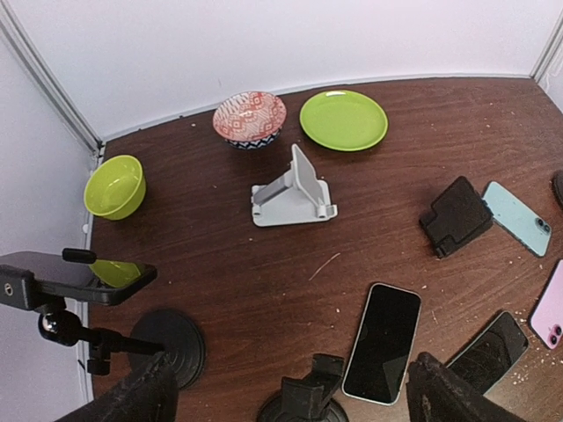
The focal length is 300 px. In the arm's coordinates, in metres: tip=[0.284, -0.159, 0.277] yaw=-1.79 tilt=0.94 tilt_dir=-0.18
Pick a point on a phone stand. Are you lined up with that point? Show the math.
Phone stand: pixel (303, 400)
Spot straight below the gripper: (301, 372)
Gap right in the picture ≈ 0.004 m
Gap up in the picture ≈ -0.019 m
Picture right, in the arm's axes = (cos(yaw), sin(yaw)) = (cos(-1.79), sin(-1.79)) = (-0.217, -0.976)
Picture up, in the arm's axes = (-sin(yaw), cos(yaw)) = (0.976, -0.217)
Move = gap right * picture right + gap up * picture up = 0.004 * (-0.217, -0.976) + (-0.019) * (0.976, -0.217) = (-0.019, 0.000) m
New position = tip + move = (0.284, -0.159) + (-0.019, 0.000) = (0.265, -0.159) m
Distance to move = sqrt((-0.019)^2 + 0.000^2) = 0.019 m
Lined up (within 0.02 m)? 0.019 < 0.02, so yes
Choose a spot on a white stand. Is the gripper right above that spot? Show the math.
White stand: pixel (284, 202)
Spot straight below the gripper: (301, 372)
Gap right in the picture ≈ -0.022 m
Gap up in the picture ≈ 0.229 m
Picture right, in the arm's axes = (cos(yaw), sin(yaw)) = (cos(-1.79), sin(-1.79)) = (-0.217, -0.976)
Picture up, in the arm's axes = (-sin(yaw), cos(yaw)) = (0.976, -0.217)
Move = gap right * picture right + gap up * picture up = -0.022 * (-0.217, -0.976) + 0.229 * (0.976, -0.217) = (0.228, -0.028) m
New position = tip + move = (0.284, -0.159) + (0.228, -0.028) = (0.512, -0.187) m
Distance to move = sqrt(0.228^2 + (-0.028)^2) = 0.230 m
Lined up (within 0.02 m)? 0.230 >= 0.02, so no
